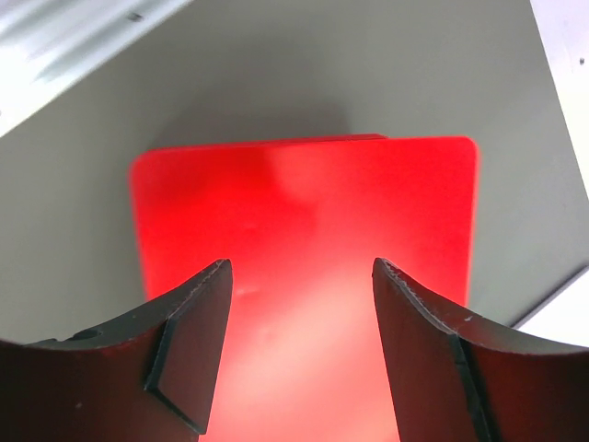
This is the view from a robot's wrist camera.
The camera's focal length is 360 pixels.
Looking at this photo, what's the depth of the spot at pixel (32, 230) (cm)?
Maybe 25.7 cm.
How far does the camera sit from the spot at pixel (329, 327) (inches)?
The spot at pixel (329, 327) sits about 8.6 in away.
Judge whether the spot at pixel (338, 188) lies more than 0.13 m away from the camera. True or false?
true
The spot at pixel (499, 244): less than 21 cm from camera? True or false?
false
